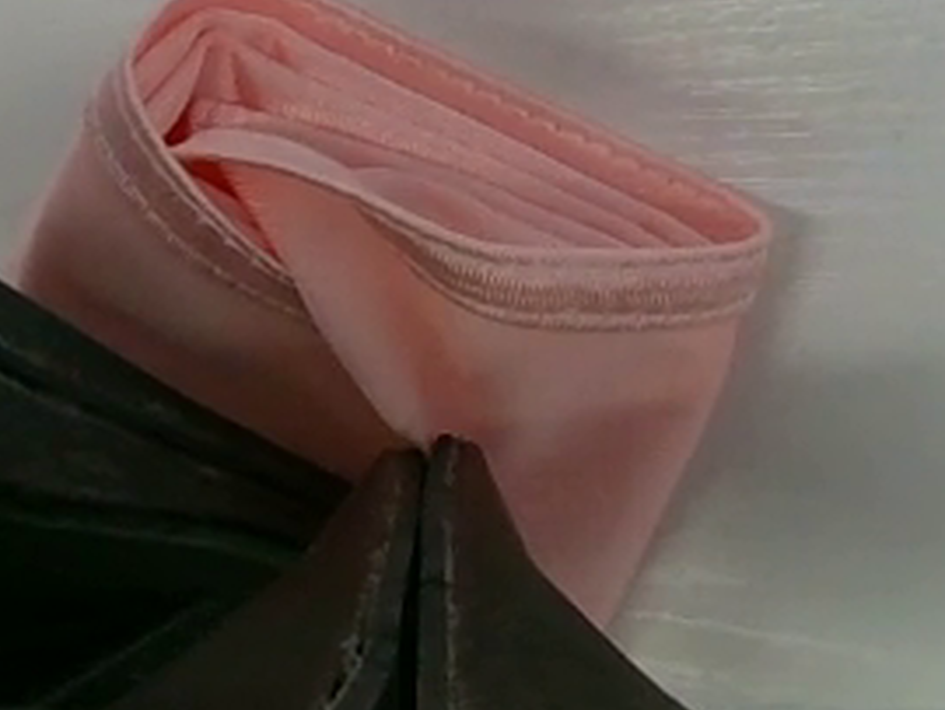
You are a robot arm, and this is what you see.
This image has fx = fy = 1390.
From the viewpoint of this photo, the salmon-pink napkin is 14 cm away.
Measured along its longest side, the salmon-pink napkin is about 7 cm.
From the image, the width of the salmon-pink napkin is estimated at 5 cm.
